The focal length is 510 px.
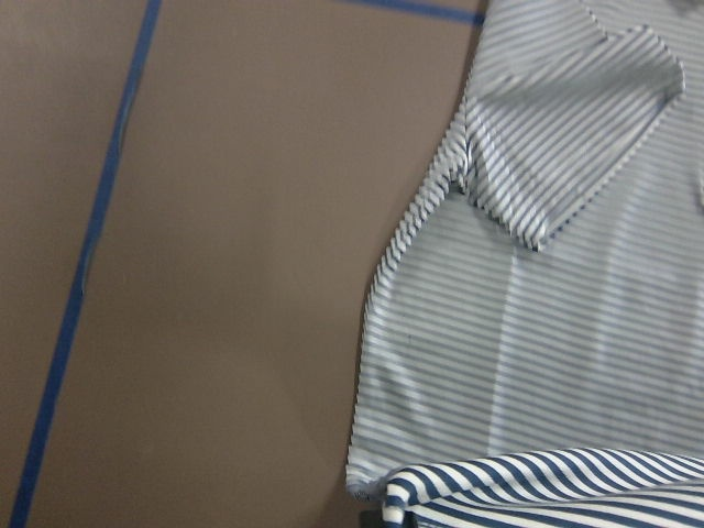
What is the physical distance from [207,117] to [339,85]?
0.094 meters

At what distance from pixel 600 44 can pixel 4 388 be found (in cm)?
45.9

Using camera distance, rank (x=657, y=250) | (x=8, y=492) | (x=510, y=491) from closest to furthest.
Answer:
(x=510, y=491) → (x=8, y=492) → (x=657, y=250)

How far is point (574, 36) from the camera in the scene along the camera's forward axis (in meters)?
0.363

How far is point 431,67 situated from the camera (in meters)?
0.360

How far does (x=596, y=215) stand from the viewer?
343 millimetres

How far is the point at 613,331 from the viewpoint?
330 millimetres

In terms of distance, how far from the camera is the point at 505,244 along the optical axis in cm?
33.8

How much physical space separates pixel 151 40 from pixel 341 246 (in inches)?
7.88

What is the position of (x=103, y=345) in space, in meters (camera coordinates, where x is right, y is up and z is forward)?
(-0.157, -0.050, 0.323)

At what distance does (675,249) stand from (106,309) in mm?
375

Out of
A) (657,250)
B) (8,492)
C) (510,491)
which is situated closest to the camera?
(510,491)

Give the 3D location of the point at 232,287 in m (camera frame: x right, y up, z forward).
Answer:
(-0.077, -0.013, 0.331)

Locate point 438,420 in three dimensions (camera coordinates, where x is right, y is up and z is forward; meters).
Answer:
(0.053, -0.096, 0.319)

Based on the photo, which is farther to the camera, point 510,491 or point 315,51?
point 315,51

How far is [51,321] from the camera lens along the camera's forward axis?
0.324 meters

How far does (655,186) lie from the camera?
0.347 metres

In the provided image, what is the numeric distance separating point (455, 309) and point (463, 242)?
45 mm

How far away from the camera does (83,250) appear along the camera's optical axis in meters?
0.333

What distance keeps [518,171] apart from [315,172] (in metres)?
0.138

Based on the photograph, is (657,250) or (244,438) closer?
(244,438)

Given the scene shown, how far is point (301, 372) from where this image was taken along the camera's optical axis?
0.322 meters
